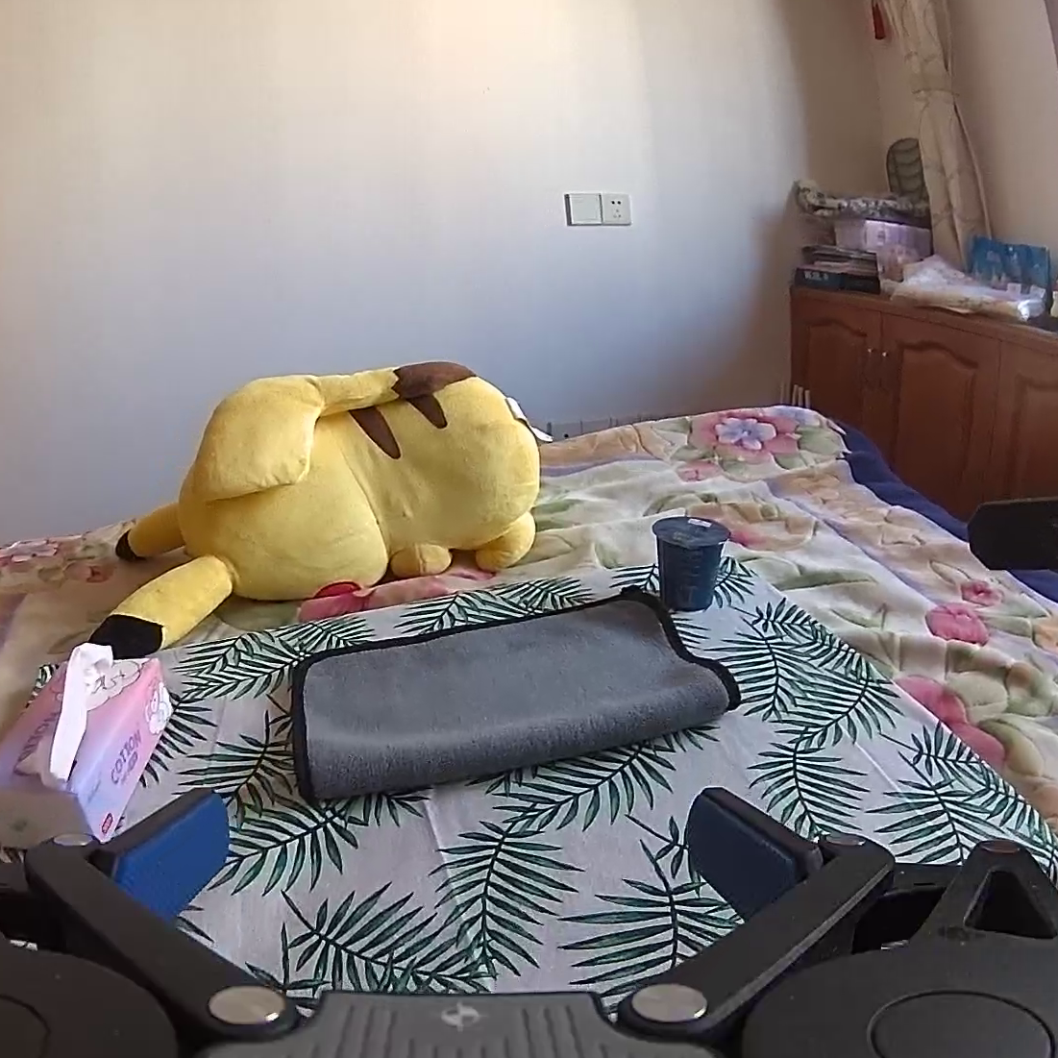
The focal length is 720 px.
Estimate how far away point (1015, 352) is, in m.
1.008
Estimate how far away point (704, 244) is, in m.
1.593
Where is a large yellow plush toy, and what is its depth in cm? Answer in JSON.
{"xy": [359, 482], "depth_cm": 69.7}
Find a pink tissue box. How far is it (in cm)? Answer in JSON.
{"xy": [86, 748], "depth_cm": 39.2}
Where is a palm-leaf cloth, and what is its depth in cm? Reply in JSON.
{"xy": [534, 875], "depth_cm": 35.9}
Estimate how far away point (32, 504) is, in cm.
155.5
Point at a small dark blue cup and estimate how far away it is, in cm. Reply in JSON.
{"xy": [690, 560], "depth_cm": 57.3}
